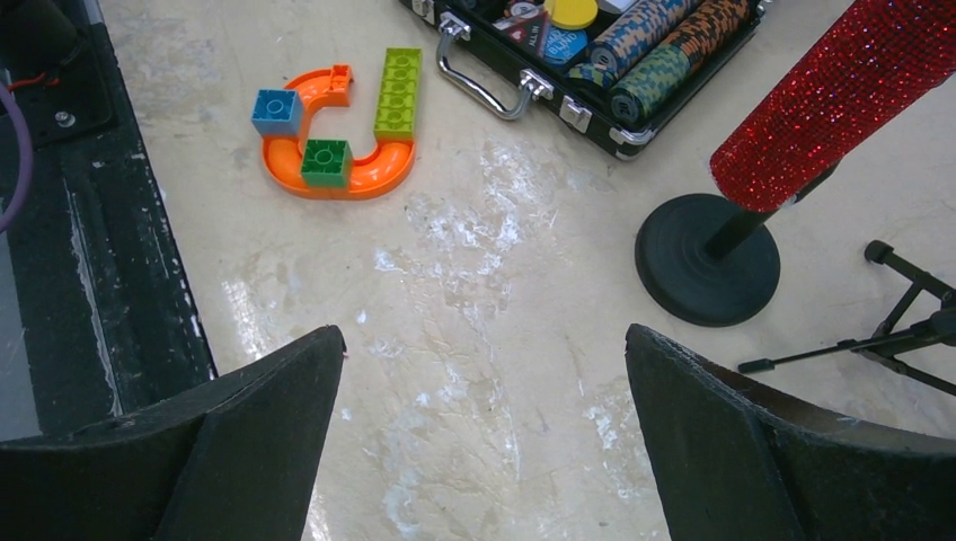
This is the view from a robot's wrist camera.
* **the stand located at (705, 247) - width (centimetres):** 11.0
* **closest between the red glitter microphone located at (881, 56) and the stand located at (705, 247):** red glitter microphone
